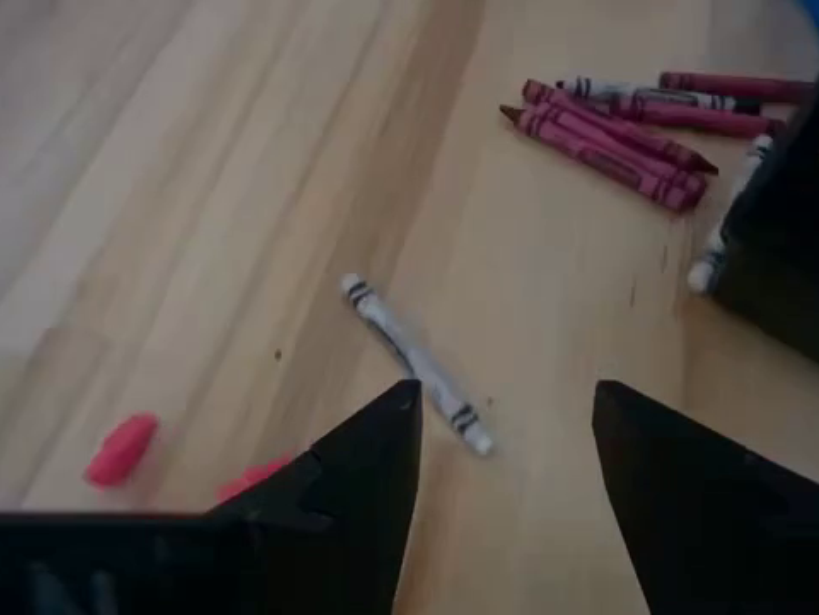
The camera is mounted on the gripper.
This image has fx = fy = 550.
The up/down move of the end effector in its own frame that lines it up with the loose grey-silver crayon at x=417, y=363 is 1.2 in down.
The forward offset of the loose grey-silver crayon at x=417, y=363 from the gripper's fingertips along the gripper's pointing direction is 3.3 in.
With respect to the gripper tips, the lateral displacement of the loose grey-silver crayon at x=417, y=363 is 1.1 in to the left.
